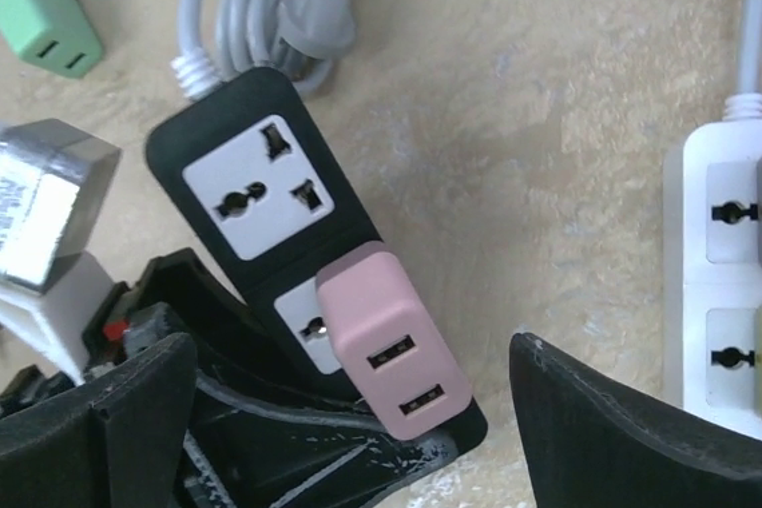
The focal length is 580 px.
<question>In an unaltered print of this photo, which half, right or left, should you tell a friend to check for the white power strip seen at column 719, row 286?
A: left
B: right</question>
<answer>B</answer>
<question>Were the dusty-pink USB charger plug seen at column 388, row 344 swapped with the white power strip, would the dusty-pink USB charger plug move toward the left side of the frame?
A: yes
B: no</question>
<answer>B</answer>
